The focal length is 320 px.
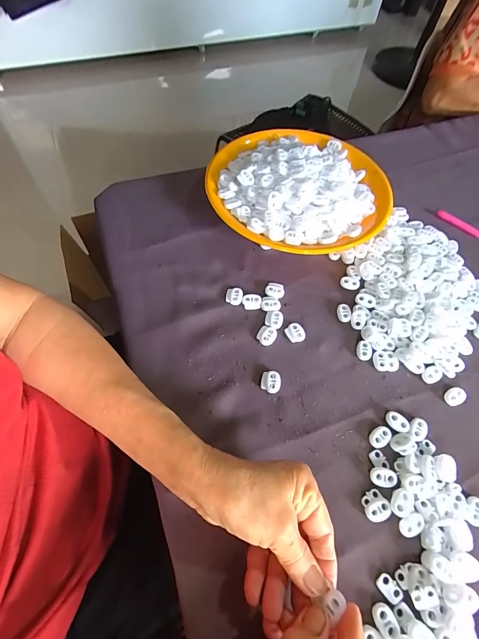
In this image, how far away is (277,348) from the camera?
1.110 feet

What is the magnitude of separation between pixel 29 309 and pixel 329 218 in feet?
1.090

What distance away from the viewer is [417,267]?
38.7 cm

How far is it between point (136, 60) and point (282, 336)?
7.180 feet

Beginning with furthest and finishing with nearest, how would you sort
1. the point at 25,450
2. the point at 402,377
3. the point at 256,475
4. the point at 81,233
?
the point at 81,233, the point at 402,377, the point at 25,450, the point at 256,475

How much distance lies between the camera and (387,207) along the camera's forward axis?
40.0 centimetres

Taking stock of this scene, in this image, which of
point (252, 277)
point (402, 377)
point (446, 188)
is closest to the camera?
point (402, 377)

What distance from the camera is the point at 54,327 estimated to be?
26.2 cm

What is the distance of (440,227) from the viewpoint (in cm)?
43.9

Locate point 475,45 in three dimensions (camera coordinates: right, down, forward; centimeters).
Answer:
(44.1, -51.2, 59.0)

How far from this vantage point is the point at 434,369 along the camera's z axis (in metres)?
0.331

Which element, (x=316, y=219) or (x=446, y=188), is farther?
(x=446, y=188)

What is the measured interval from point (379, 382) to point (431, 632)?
18.7 cm

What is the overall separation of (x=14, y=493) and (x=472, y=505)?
14.53 inches

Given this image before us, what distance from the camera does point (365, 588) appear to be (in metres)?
0.242

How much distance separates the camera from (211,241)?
1.355 feet

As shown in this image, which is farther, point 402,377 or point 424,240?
point 424,240

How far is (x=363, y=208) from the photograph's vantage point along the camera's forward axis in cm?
40.8

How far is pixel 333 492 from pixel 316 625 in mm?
92

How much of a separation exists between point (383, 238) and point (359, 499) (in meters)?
0.309

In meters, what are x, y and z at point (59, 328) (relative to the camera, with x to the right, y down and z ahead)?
(-0.149, 0.007, 0.263)

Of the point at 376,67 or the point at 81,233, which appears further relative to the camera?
the point at 376,67

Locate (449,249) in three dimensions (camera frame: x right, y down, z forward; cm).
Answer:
(27.9, -9.4, 42.0)
